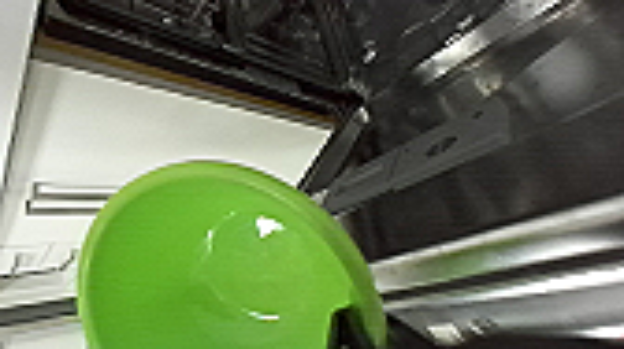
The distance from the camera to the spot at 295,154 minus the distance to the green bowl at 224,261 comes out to sixty-three centimetres.
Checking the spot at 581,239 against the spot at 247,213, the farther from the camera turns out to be the spot at 581,239.
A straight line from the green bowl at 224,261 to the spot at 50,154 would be fifty-five centimetres long.
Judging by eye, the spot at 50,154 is fifty-six centimetres from the camera.
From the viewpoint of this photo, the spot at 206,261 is eighteen centimetres away.
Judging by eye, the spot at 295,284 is sixteen centimetres from the camera.
